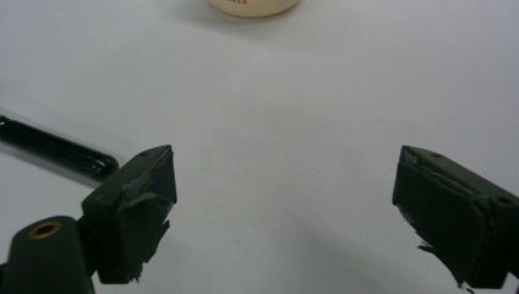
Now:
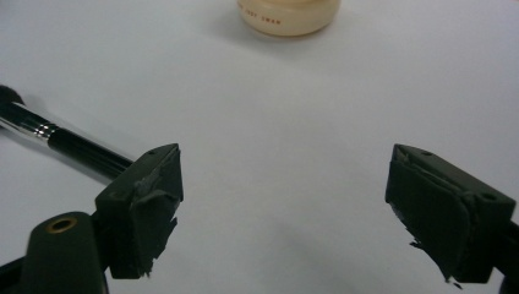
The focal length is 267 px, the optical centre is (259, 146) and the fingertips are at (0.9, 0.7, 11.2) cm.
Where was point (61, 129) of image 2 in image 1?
[14, 121]
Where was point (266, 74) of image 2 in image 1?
[235, 55]
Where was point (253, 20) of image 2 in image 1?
[219, 1]
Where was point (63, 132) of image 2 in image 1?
[14, 124]
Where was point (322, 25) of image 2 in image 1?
[290, 4]
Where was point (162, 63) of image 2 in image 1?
[126, 51]
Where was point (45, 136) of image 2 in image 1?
out of view
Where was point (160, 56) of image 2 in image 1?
[125, 44]
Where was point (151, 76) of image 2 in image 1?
[115, 65]
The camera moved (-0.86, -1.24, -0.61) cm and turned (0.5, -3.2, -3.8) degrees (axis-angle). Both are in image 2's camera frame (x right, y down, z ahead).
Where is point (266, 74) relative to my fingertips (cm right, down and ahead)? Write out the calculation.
Match in image 1: (235, 55)
Lens distortion: small
Without the rotation = (235, 55) rotated by (-0.5, 3.2, 3.8) degrees = (256, 57)
Disparity in y = 57 − 74 = -17 px
Pixels from centre = 57 − 146 = -89 px
Depth = (focal length × move down − pixels from centre × move ahead) / disparity = (267 × (-1.24) − (-89) × (-0.61)) / (-17) = (-331.08 − 54.29) / (-17) = -385.37 / (-17) = 22.7 cm
Right of the camera = (x − centre x) × depth / focal length = (266 − 259) × 22.7 / 267 = 0.6 cm
Down from the camera = (y − centre y) × depth / focal length = (74 − 146) × 22.7 / 267 = -6.1 cm
Offset = (right, down, depth) − fingertips = (0.6, -6.1, 22.7) − (0.9, 0.7, 11.2) = (-0.3, -6.8, 11.5) cm
Between the fingers? no
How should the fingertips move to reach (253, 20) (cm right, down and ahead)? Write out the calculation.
Match in image 1: (219, 1)
Lens distortion: small
Without the rotation = (219, 1) rotated by (-0.5, 3.2, 3.8) degrees = (244, 3)
Disparity in y = 3 − 20 = -17 px
Pixels from centre = 3 − 146 = -143 px
Depth = (focal length × move down − pixels from centre × move ahead) / disparity = (267 × (-1.24) − (-143) × (-0.61)) / (-17) = (-331.08 − 87.23) / (-17) = -418.31 / (-17) = 24.6 cm
Right of the camera = (x − centre x) × depth / focal length = (253 − 259) × 24.6 / 267 = -0.6 cm
Down from the camera = (y − centre y) × depth / focal length = (20 − 146) × 24.6 / 267 = -11.6 cm
Offset = (right, down, depth) − fingertips = (-0.6, -11.6, 24.6) − (0.9, 0.7, 11.2) = (-1.5, -12.3, 13.4) cm
Between the fingers? no
